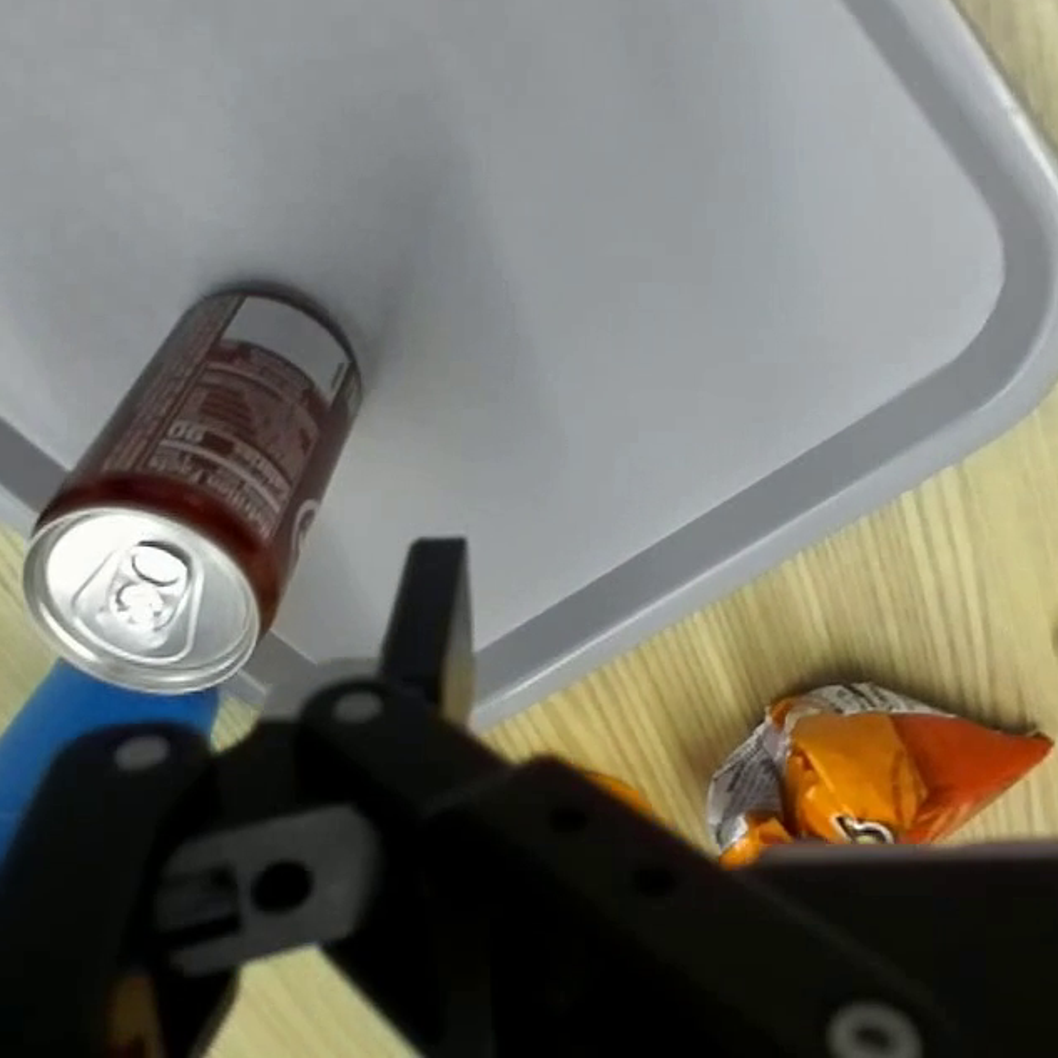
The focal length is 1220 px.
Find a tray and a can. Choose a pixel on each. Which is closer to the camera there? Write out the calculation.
Tray: pixel (577, 107), depth: about 30.8 cm
Can: pixel (167, 537), depth: about 26.1 cm
Compare the depths: 26.1 < 30.8
Closer to the camera: can
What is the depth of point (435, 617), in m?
0.135
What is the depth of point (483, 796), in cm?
9.5
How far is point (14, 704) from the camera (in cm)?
45.5
